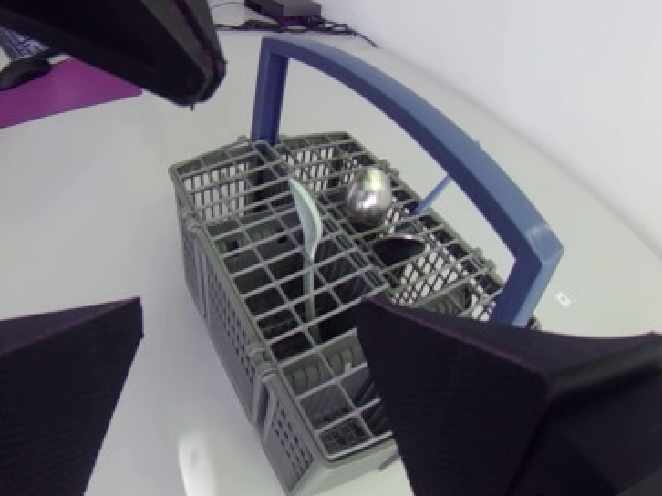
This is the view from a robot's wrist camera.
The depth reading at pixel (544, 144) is 641 millimetres.
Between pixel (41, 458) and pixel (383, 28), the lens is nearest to pixel (41, 458).
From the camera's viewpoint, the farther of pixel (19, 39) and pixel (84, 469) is pixel (19, 39).
